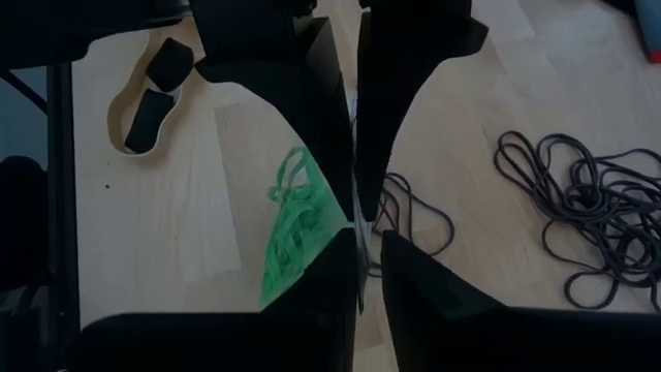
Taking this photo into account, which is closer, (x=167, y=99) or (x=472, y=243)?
(x=472, y=243)

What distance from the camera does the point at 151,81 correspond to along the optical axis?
0.921 feet

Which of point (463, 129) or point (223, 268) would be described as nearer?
point (223, 268)

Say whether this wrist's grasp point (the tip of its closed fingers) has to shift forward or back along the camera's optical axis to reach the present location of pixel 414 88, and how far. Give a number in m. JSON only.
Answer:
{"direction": "back", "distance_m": 0.017}

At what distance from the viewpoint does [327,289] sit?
66 millimetres

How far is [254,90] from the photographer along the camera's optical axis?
0.093 m

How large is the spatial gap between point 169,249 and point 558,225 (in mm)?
295

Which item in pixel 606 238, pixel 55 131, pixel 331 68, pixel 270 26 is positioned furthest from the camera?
pixel 55 131

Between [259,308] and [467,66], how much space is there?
26.6cm

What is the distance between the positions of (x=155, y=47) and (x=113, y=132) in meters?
0.085

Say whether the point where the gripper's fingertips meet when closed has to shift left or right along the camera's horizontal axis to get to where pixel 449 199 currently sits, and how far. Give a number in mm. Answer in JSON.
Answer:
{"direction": "right", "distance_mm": 80}

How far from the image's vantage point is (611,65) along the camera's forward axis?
0.982ft

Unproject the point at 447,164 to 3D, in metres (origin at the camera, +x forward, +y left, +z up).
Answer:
(0.270, -0.092, 0.019)

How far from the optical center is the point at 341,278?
7.1 cm

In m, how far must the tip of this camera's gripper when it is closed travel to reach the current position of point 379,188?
0.023

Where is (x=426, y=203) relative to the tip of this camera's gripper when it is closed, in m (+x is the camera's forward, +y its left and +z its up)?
(0.152, -0.061, 0.007)

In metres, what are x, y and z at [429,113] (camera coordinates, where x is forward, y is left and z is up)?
(0.285, -0.081, 0.063)

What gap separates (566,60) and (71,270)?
445 millimetres

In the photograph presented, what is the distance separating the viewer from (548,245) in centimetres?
25.0

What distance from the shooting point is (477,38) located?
3.01 inches

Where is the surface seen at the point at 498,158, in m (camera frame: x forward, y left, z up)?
(0.272, -0.134, 0.024)

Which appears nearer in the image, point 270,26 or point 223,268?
point 270,26

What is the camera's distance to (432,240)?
0.827ft

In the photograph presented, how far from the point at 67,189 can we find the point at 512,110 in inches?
14.66

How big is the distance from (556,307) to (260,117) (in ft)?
0.878

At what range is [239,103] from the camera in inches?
11.35

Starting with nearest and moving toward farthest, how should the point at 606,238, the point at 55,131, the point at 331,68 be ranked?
1. the point at 331,68
2. the point at 606,238
3. the point at 55,131
